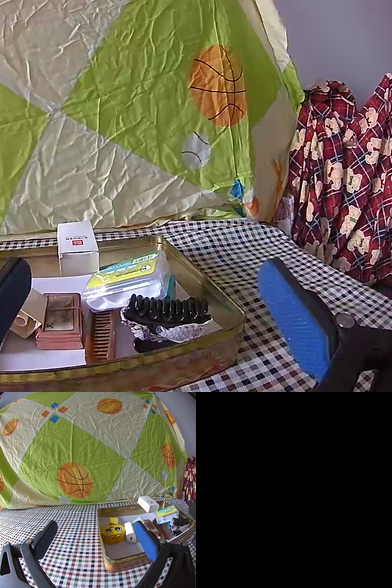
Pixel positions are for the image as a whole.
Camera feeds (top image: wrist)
**Question:** Order the flat brown box at (x=61, y=320) and the white box at (x=76, y=245) by distance to the camera: which is closest?
**Answer:** flat brown box

**Question:** Order the gold tin tray at (x=96, y=377) and the black hair clip at (x=167, y=311) by distance to the camera: which is closest?
**Answer:** gold tin tray

**Question:** Order the surface at (x=20, y=84) and the green label at (x=126, y=274) by distance to the camera: which is closest?
**Answer:** green label at (x=126, y=274)

**Question:** Order the surface at (x=80, y=307) and the wooden comb at (x=100, y=335) by distance to the camera: which is closest?
**Answer:** wooden comb at (x=100, y=335)

**Question:** Order the surface at (x=37, y=208) and the surface at (x=255, y=367) by distance to the camera: which is closest?
**Answer:** surface at (x=255, y=367)

**Question:** Order the surface at (x=318, y=123) and the surface at (x=122, y=86) by distance to the camera: which is closest?
**Answer:** surface at (x=122, y=86)

**Question:** Depth estimate for the surface at (x=7, y=286), please. Report lengths in centimeters. Round it. Number only.
**Answer:** 8

